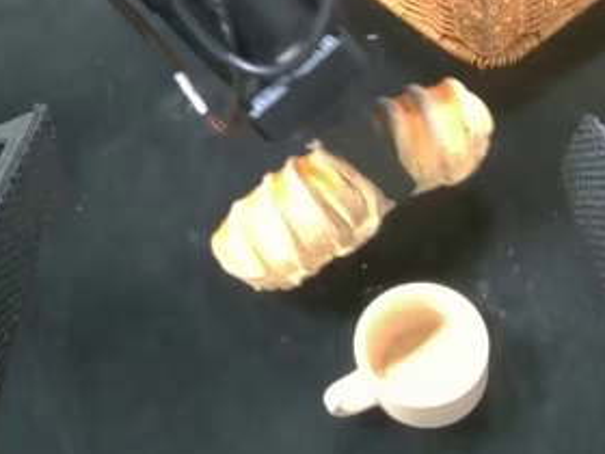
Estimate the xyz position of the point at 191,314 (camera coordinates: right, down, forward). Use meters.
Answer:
(-0.060, 0.046, 0.379)

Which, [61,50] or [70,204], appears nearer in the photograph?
[70,204]

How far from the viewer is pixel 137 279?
1.307ft

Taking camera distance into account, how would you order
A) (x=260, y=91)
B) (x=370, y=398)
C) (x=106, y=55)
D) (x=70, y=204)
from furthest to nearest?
(x=106, y=55)
(x=70, y=204)
(x=370, y=398)
(x=260, y=91)

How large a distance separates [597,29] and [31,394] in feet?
1.253

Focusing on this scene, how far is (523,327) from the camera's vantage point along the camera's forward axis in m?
0.338

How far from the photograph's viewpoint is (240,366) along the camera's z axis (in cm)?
35.9

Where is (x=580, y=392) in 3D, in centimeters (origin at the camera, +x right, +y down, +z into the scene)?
(12.0, 7.1, 31.8)

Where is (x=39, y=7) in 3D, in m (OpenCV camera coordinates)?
(-0.215, -0.180, 0.550)

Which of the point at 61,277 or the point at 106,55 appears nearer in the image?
the point at 61,277

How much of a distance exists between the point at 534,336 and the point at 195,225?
192 millimetres

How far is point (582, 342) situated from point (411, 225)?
9.9 cm

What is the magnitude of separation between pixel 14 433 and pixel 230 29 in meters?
0.241

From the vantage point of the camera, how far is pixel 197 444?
343mm

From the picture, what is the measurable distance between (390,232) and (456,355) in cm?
9.3

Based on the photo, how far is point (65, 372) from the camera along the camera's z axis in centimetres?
37.8

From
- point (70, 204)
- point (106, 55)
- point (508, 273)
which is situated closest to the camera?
point (508, 273)

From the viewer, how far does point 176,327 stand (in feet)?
1.239

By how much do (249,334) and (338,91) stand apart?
14.8 centimetres

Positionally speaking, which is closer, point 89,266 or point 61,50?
point 89,266

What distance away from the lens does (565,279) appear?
34.5 centimetres

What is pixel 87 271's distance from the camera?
0.409 m

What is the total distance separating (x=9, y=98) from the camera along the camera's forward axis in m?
0.500
